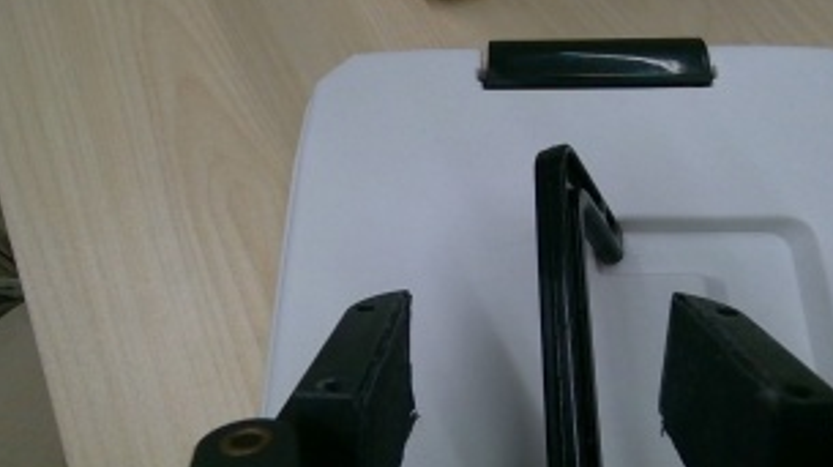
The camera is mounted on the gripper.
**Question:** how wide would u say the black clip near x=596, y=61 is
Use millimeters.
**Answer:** Around 15mm.

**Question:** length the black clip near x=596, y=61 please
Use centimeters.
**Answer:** Around 6.6cm.

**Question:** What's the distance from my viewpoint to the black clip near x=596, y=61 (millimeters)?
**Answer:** Around 174mm.

